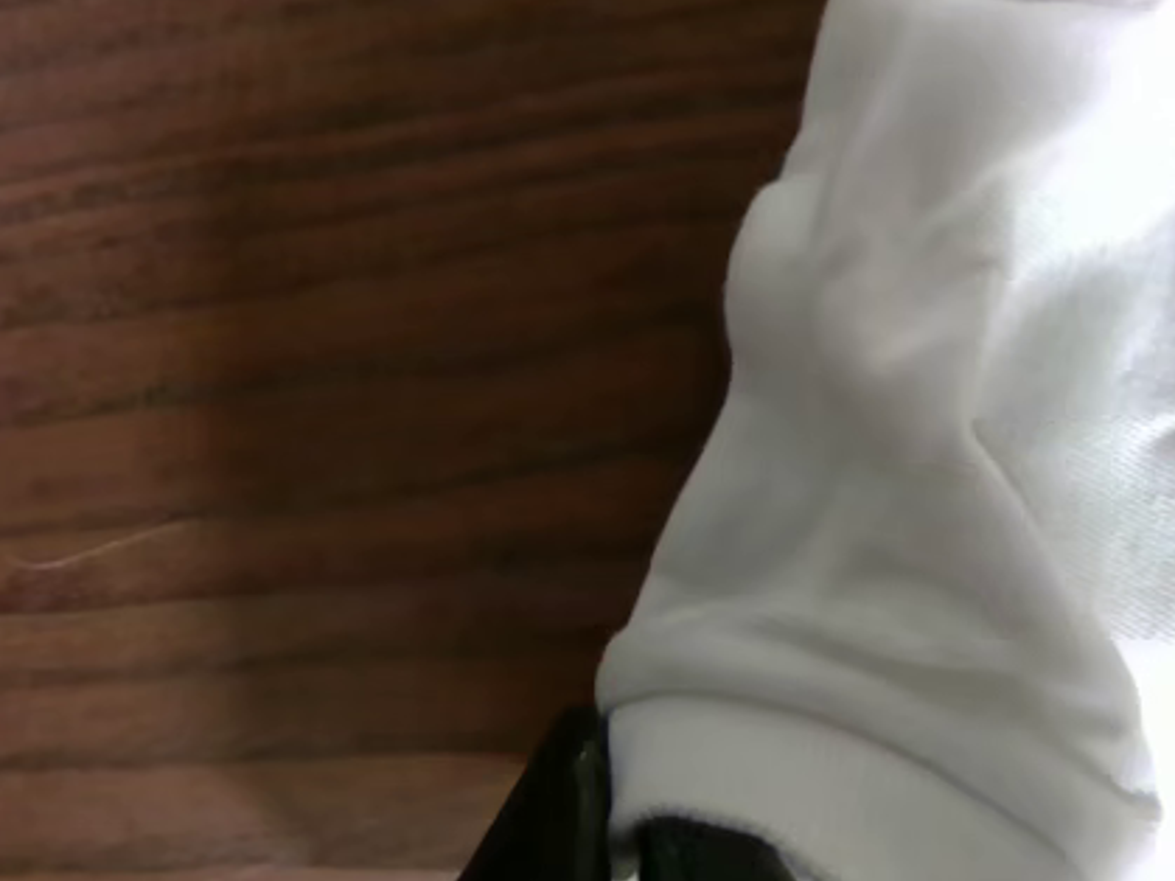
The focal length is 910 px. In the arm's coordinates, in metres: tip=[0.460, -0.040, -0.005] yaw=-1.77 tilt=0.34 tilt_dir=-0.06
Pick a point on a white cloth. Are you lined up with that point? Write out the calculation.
White cloth: at (1117, 411)
Going straight down, the gripper lands at: (617, 733)
Gap right in the image: about 0.048 m
Gap up in the image: about 0.036 m
Image right, in the arm's axes = (cos(yaw), sin(yaw)) = (cos(-1.77), sin(-1.77)) = (-0.198, -0.980)
Image up, in the arm's axes = (-sin(yaw), cos(yaw)) = (0.980, -0.198)
Move = gap right * image right + gap up * image up = 0.048 * (-0.198, -0.980) + 0.036 * (0.980, -0.198) = (0.026, -0.054) m
Goal = tip + move = (0.460, -0.040) + (0.026, -0.054) = (0.486, -0.094) m
Length of the move = sqrt(0.026^2 + (-0.054)^2) = 0.060 m
Lined up (within 0.02 m)? 0.060 >= 0.02, so no
